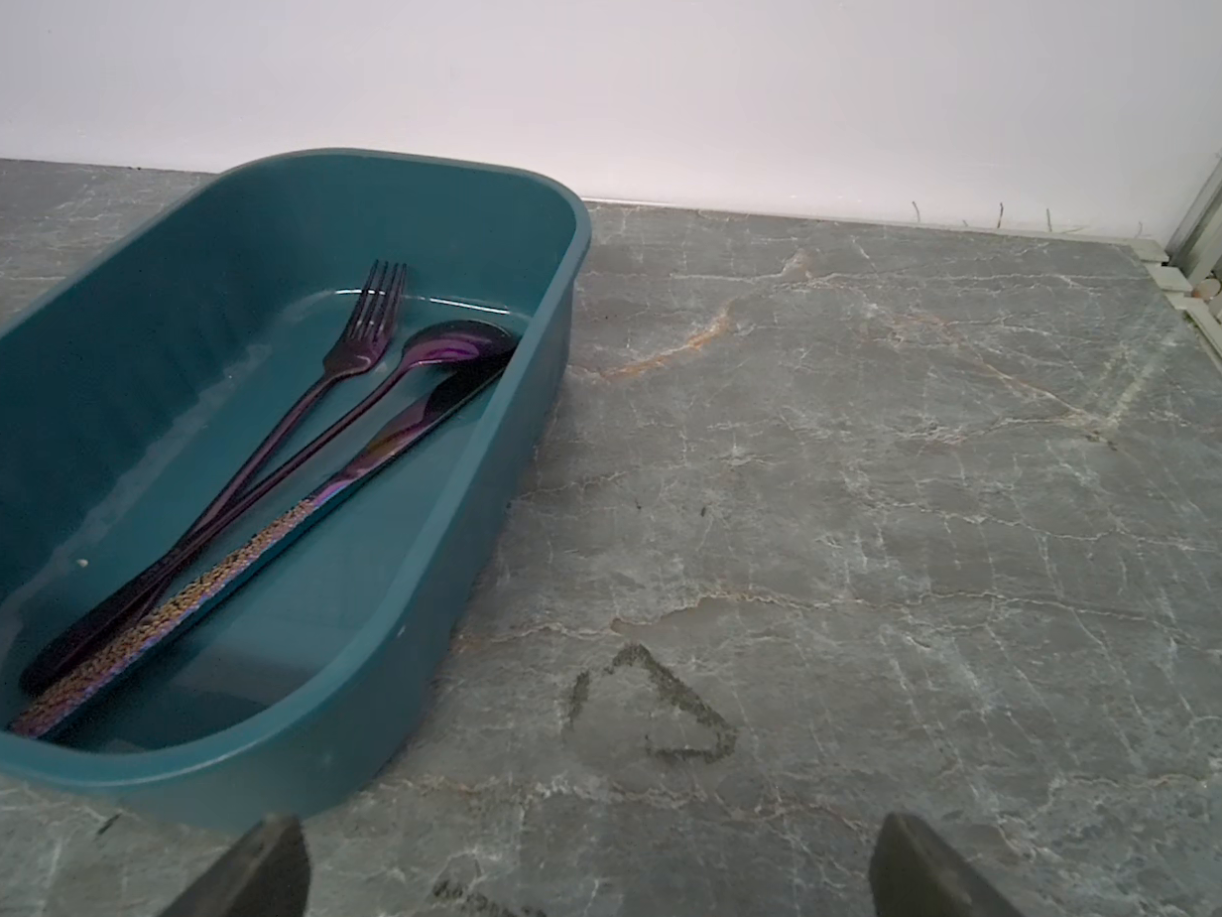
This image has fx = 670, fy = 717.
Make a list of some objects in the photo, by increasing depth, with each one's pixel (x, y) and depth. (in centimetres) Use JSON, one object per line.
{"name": "purple metal spoon", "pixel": [461, 341], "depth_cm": 28.2}
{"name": "purple metal fork", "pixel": [363, 341], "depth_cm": 29.9}

